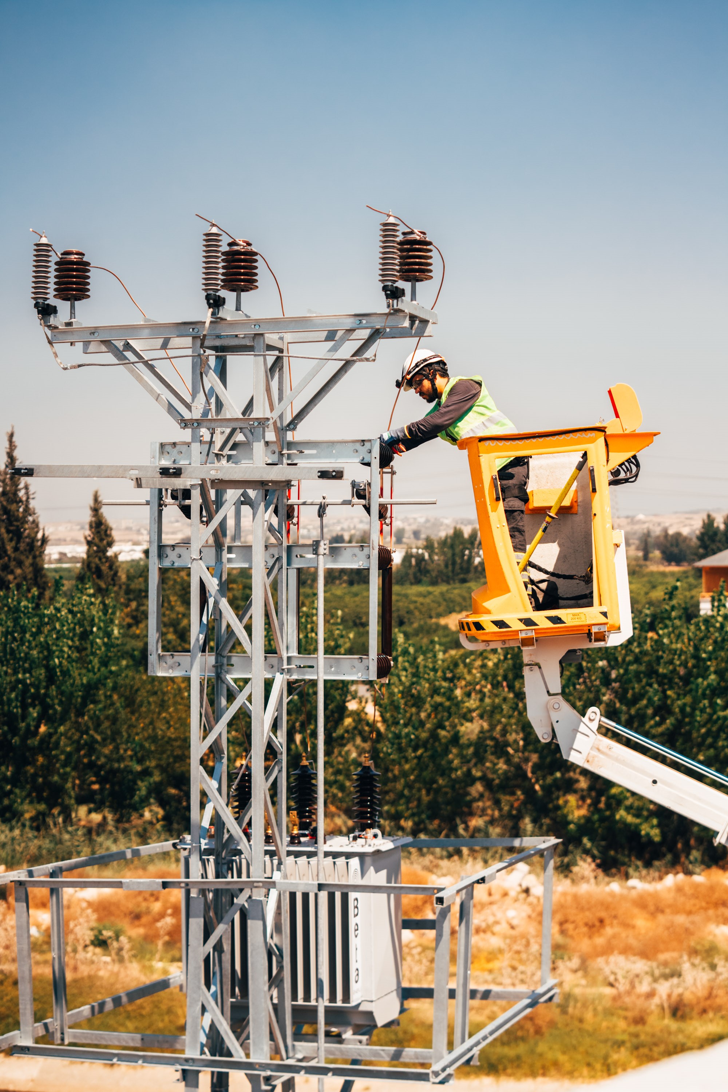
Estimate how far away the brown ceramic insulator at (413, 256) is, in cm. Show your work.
Opposite edges: (411, 229), (412, 282)
Physical size: about 41.7 cm
Size in the image = sqrt((412 - 411)^2 + (282 - 229)^2) = 53 px
Focal length: about 1250 px
Depth = focal length * physical size / size in the image = 1250 * 41.7 / 53 = 983.5 cm
